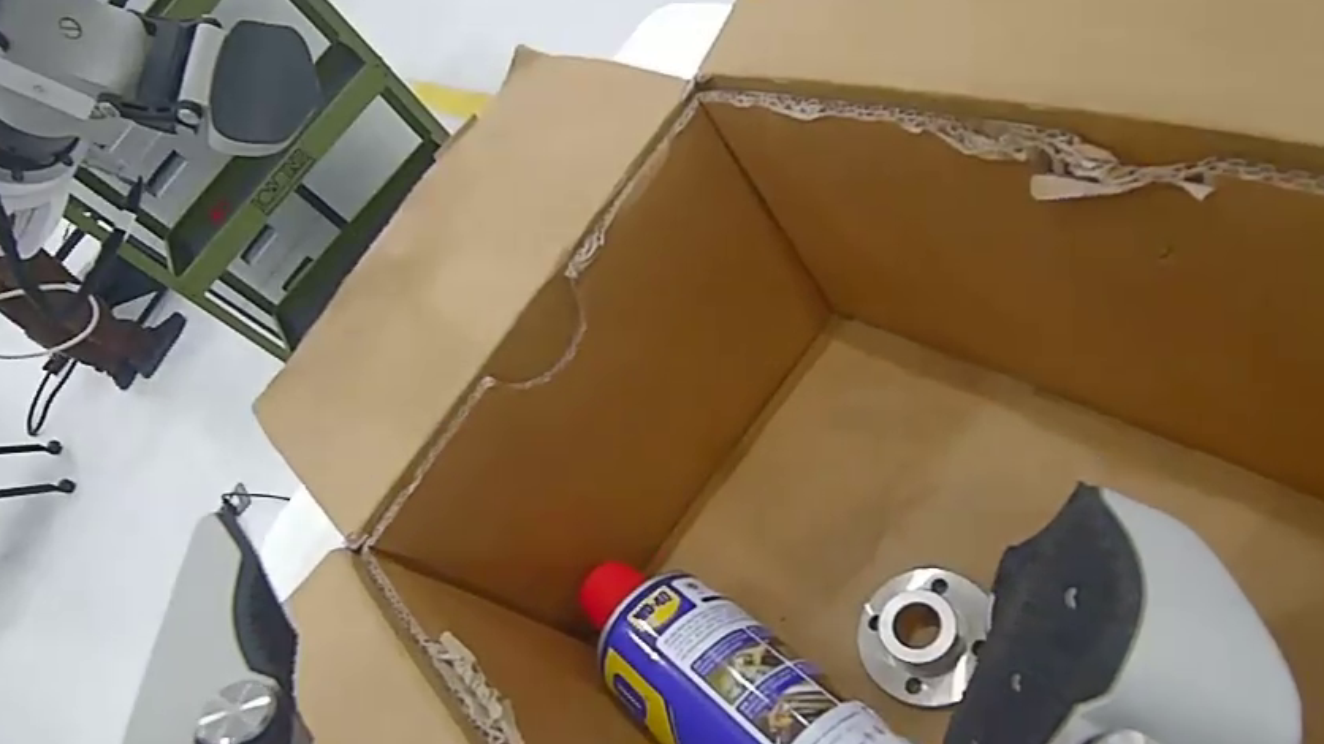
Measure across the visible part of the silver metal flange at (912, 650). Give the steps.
Actual span ≈ 5.8 cm
Endpoints: (894, 702), (942, 569)
Span in the image = √((942 − 894)² + (702 − 569)²) = 141 px
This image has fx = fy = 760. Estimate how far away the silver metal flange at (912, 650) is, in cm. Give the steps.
Distance from the camera = focal length × actual span / span in the image = 760 × 5.8 / 141 = 31.3 cm
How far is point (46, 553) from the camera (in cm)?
245.4
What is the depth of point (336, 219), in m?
1.898
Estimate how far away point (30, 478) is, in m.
2.735
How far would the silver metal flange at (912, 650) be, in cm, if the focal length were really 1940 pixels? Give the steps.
Distance from the camera = focal length × actual span / span in the image = 1940 × 5.8 / 141 = 79.8 cm
